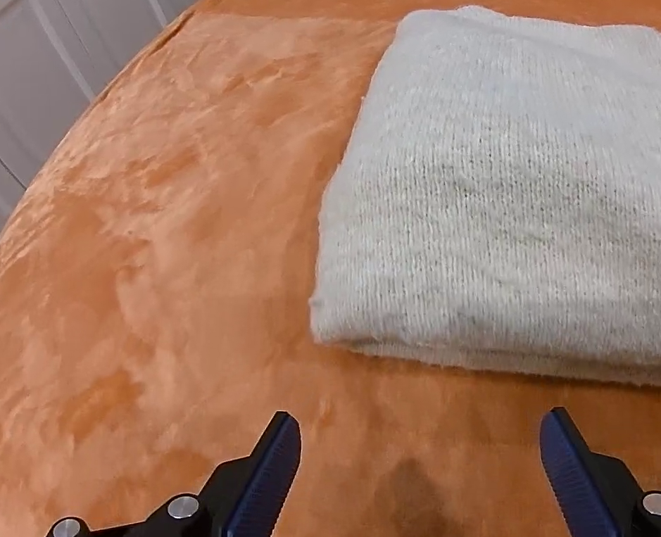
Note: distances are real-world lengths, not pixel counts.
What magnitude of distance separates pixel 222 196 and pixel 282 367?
135 millimetres

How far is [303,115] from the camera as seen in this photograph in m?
0.31

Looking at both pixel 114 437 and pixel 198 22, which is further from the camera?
pixel 198 22

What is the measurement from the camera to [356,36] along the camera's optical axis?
0.37 meters

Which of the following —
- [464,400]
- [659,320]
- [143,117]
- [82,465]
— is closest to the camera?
[659,320]

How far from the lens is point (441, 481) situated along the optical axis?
0.488 ft

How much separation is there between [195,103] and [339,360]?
297 mm

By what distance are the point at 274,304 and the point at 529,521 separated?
15.4cm

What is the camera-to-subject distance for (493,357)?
0.514 ft

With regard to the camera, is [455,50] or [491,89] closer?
[491,89]

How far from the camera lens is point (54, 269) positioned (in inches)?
11.66

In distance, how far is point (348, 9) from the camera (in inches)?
16.74

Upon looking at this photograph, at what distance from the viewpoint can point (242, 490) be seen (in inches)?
3.21

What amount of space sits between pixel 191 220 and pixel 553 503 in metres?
0.26

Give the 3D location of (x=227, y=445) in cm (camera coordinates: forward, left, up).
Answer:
(18.3, 5.0, -7.8)

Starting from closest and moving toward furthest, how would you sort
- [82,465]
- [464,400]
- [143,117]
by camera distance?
[464,400] → [82,465] → [143,117]

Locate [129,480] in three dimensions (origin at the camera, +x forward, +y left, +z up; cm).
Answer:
(18.4, 10.6, -10.0)

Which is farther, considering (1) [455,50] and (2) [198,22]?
(2) [198,22]

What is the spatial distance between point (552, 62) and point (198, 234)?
222mm

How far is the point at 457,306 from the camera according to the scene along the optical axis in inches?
5.46

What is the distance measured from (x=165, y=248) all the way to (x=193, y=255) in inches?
1.05

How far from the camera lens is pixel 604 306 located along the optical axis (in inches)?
4.70

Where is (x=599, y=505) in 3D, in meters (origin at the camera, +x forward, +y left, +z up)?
(0.063, -0.050, -0.046)
